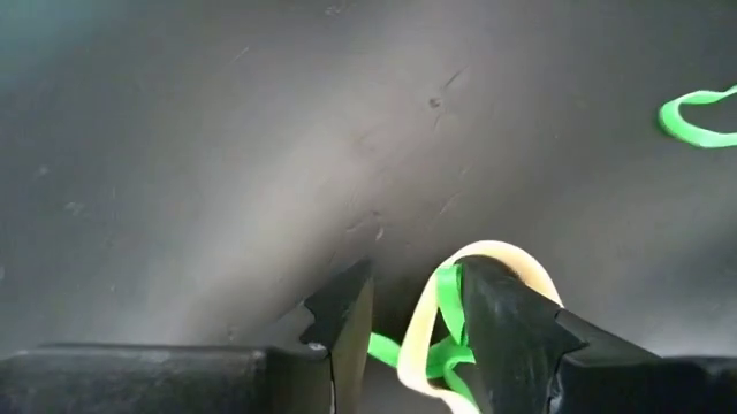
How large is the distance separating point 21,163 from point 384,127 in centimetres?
12.7

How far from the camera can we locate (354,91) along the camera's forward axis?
143mm

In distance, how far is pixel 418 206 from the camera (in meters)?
0.14

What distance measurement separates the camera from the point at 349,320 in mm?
67

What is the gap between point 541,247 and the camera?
0.467 ft

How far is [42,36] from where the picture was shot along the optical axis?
0.433 ft

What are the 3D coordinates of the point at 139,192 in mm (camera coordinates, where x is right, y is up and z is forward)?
(-81, 6, 129)

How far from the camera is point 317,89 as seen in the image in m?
0.14

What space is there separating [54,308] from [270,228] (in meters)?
0.07

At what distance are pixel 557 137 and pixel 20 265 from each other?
20.0 centimetres

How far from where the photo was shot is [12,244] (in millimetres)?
123

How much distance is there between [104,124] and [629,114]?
0.20 metres

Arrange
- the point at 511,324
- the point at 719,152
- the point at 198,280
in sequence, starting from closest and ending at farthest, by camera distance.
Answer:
the point at 511,324 < the point at 198,280 < the point at 719,152

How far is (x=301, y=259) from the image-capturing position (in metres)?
0.13

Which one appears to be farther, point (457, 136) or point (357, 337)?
point (457, 136)

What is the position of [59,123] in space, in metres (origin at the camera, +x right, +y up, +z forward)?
(-0.109, 0.031, 0.129)

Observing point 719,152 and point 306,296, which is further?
point 719,152
